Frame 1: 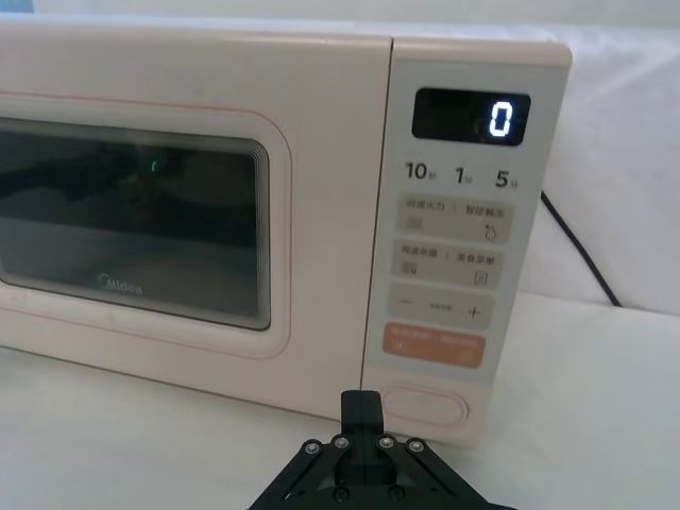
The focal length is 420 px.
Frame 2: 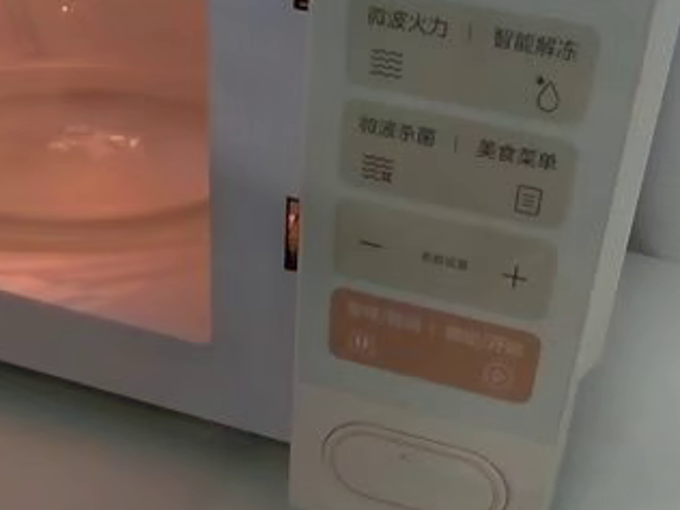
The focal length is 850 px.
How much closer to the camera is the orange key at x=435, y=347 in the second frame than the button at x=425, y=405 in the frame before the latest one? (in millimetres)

36 mm

